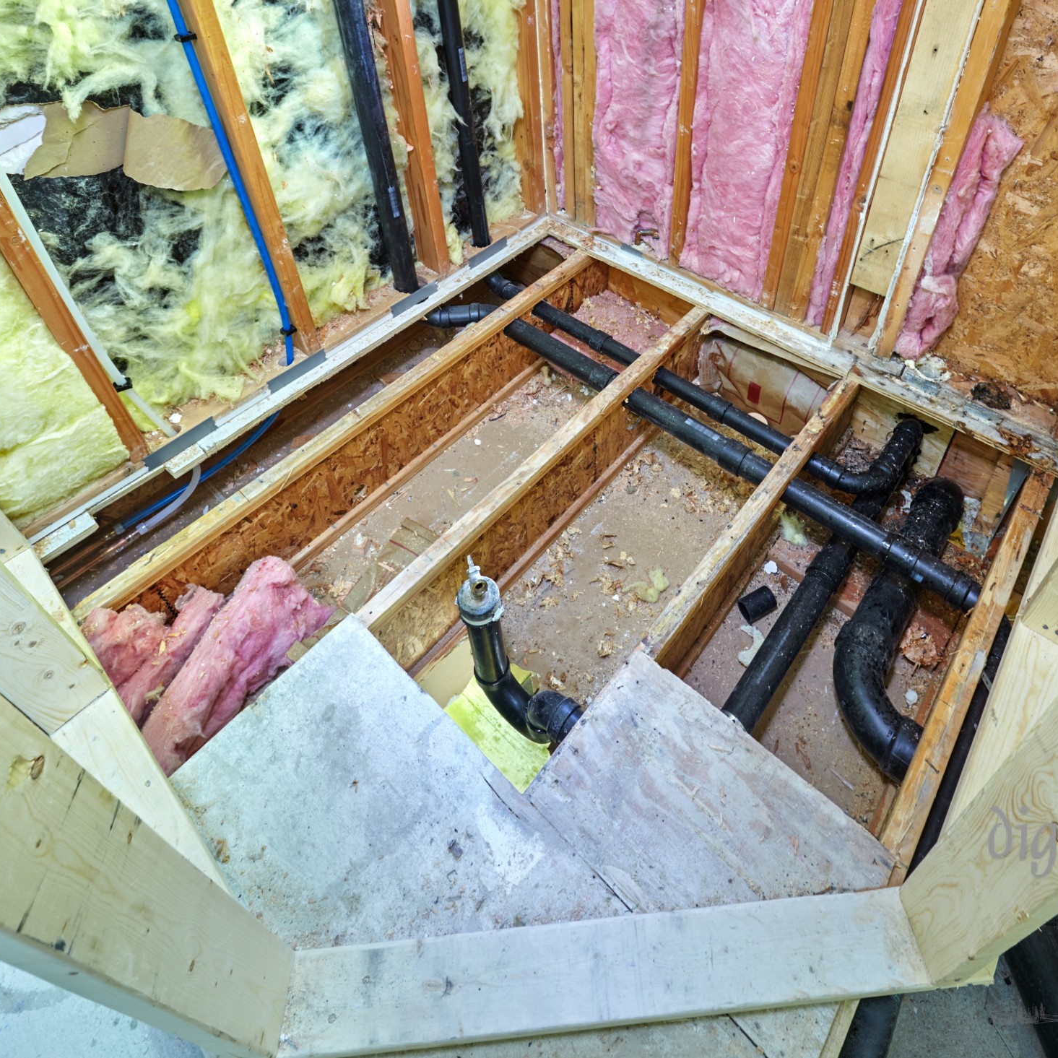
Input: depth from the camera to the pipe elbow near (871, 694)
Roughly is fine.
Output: The depth is 1150 mm.
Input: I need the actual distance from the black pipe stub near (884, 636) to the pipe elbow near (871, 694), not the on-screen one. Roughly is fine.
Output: It comes to 102 mm.
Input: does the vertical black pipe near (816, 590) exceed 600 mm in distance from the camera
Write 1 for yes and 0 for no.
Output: 1
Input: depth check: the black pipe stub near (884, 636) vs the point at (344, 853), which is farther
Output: The black pipe stub near (884, 636), I'd say.
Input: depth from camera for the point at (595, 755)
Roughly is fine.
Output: Its depth is about 1045 mm.
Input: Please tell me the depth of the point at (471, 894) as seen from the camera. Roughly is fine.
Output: About 956 mm from the camera.
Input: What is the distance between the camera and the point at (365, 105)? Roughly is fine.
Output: About 1372 mm.
